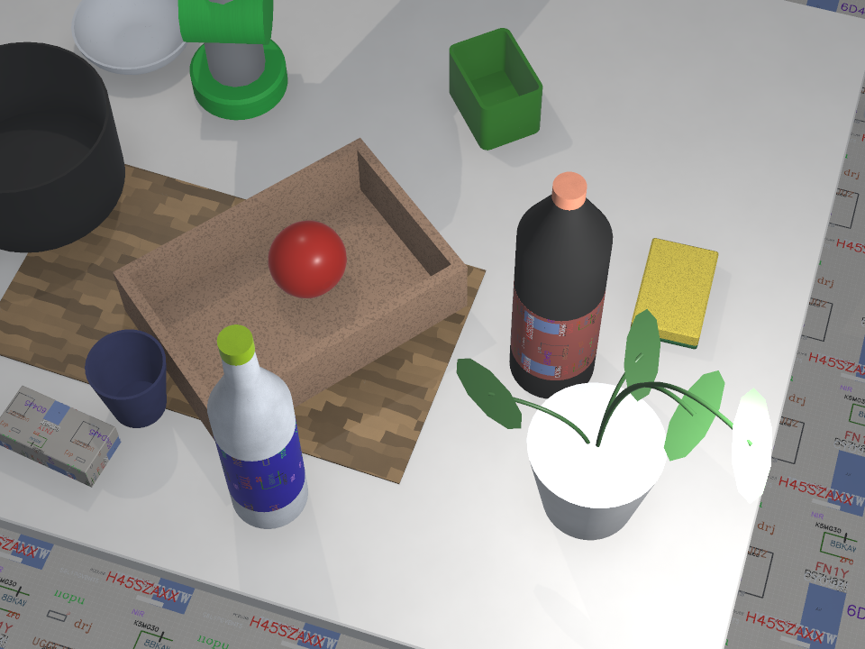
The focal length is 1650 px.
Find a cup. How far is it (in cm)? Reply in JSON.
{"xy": [129, 375], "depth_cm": 167.7}
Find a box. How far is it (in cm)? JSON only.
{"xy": [58, 435], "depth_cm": 162.5}
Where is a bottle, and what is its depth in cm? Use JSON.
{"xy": [559, 288], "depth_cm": 149.7}
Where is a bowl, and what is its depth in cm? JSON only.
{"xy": [128, 34], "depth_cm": 192.9}
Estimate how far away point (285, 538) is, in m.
1.603
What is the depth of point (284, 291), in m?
1.742
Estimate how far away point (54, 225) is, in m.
1.742
